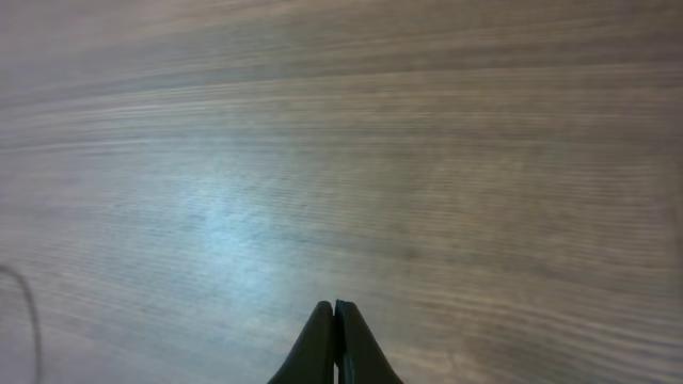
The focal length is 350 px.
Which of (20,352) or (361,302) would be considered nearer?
(361,302)

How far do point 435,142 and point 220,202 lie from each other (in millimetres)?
127

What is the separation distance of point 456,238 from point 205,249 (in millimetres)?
137

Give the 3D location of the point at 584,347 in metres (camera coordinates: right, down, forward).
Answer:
(0.089, 0.057, 0.124)

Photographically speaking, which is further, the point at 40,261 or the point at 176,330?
the point at 40,261

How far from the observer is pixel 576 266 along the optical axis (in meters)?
0.133

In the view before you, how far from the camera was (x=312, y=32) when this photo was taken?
8.83 inches

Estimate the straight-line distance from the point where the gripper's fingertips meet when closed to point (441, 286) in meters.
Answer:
0.069

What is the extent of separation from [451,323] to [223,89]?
0.657 ft

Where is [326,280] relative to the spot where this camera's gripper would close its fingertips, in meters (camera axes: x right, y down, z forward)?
(-0.006, 0.008, 0.072)

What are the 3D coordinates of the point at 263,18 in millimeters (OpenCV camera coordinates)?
(-54, -123, 246)

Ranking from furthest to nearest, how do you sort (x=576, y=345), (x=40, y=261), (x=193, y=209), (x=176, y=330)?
1. (x=40, y=261)
2. (x=193, y=209)
3. (x=176, y=330)
4. (x=576, y=345)

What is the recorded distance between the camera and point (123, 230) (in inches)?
8.91

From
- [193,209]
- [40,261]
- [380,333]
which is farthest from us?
[40,261]

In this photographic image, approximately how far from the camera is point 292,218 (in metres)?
0.185

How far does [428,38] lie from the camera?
19.1cm

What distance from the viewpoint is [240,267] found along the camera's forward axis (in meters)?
0.186

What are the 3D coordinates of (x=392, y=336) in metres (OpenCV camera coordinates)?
(0.023, 0.063, 0.148)

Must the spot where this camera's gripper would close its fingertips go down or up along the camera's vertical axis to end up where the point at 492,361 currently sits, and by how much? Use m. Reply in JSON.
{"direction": "down", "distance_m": 0.031}

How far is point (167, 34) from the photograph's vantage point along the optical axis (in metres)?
0.282

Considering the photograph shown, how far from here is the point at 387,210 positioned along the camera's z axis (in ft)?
0.549

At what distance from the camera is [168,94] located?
25.6 cm

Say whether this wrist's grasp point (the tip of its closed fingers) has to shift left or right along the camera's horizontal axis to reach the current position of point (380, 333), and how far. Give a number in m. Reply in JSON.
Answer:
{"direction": "right", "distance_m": 0.019}

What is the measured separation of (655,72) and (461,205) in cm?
9.8

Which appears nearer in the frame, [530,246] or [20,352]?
[530,246]

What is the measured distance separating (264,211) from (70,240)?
0.517 feet

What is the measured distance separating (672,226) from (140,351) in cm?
25.4
